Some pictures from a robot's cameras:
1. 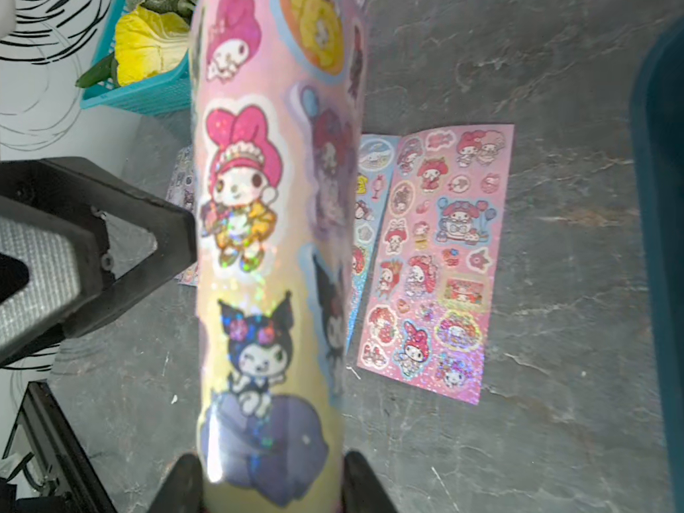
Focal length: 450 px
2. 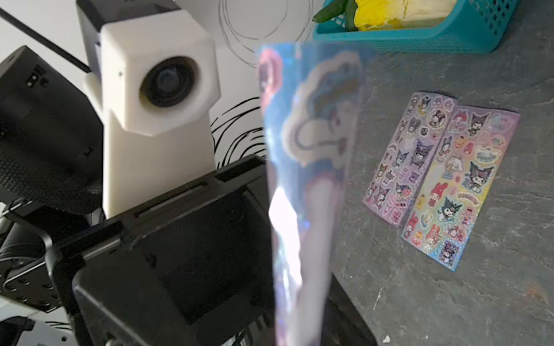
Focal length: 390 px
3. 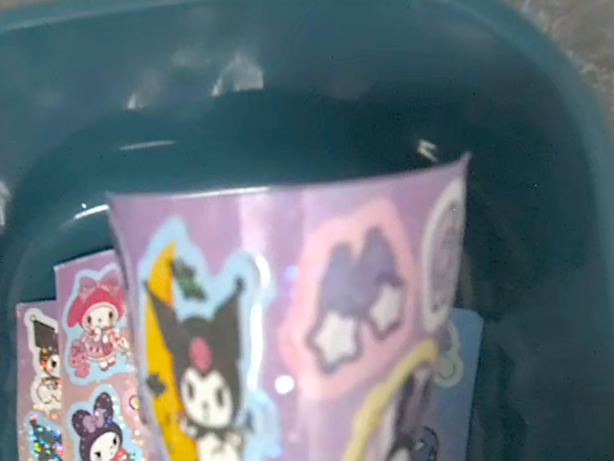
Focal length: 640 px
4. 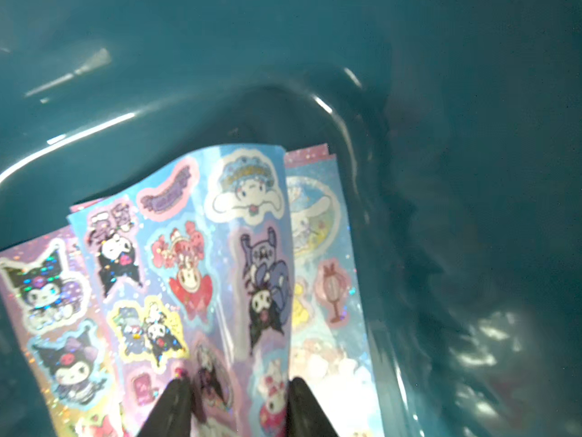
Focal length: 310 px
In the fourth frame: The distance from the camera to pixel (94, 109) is 0.083m.
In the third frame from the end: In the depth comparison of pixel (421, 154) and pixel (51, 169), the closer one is pixel (51, 169).
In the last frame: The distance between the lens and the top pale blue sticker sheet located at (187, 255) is 0.081m.
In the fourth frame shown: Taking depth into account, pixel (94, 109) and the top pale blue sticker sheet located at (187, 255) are 0.050m apart.
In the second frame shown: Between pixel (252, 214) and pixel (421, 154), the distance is 0.381m.
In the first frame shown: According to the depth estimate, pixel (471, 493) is 0.276m from the camera.
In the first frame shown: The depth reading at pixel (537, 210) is 0.292m.
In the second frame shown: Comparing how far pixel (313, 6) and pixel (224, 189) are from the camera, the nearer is pixel (224, 189).
